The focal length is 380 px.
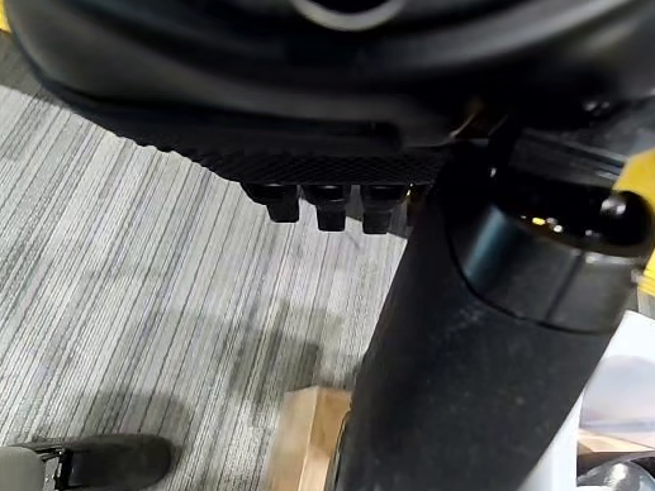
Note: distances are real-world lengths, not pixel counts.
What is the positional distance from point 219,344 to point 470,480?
0.508m

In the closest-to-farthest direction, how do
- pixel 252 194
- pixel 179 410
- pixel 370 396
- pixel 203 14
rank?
pixel 203 14, pixel 370 396, pixel 252 194, pixel 179 410

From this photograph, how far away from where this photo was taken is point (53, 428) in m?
0.467

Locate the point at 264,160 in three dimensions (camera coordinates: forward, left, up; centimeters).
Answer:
(8.4, 1.3, 1.8)

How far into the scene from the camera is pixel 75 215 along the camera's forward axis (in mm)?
550

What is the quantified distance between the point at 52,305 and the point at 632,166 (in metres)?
0.873

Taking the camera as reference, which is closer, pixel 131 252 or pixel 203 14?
pixel 203 14

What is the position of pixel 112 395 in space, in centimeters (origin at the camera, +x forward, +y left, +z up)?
(49.0, 26.0, -18.3)

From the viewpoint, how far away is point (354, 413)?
75 mm

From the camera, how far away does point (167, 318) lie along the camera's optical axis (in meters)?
0.532

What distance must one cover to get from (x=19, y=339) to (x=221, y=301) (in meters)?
0.229

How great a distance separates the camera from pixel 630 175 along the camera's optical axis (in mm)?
574

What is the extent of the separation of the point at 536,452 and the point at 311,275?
0.539 meters

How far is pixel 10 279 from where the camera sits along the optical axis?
50.8 cm

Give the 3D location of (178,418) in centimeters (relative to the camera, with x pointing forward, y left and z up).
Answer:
(49.8, 18.6, -21.8)

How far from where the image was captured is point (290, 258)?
0.599m

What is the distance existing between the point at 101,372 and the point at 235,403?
164 mm

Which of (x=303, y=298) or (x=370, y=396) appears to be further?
(x=303, y=298)

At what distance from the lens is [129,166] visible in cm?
58.9

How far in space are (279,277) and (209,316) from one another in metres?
0.111

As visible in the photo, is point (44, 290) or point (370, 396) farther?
point (44, 290)

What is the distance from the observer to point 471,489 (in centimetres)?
6.6

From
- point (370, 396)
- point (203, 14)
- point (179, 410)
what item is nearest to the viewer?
point (203, 14)
